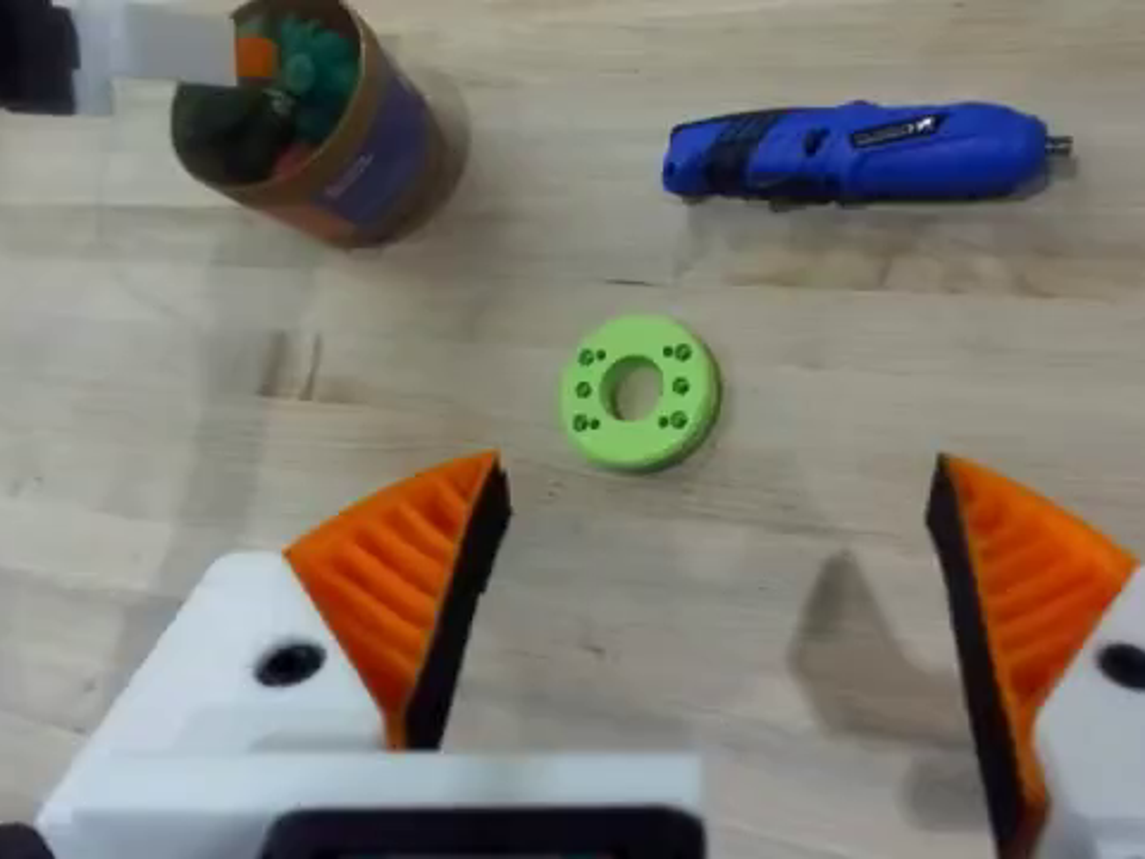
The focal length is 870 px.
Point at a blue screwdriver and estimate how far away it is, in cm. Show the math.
Location: (855, 153)
Edge pixels: (669, 151), (1069, 151)
Apparent size = 1069 - 669 = 400 px
Physical size: about 21.6 cm
Distance from the camera = focal length * physical size / apparent size = 870 * 21.6 / 400 = 47.0 cm
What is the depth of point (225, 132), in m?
0.54
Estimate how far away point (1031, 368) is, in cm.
44.3
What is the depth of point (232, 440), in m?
0.58
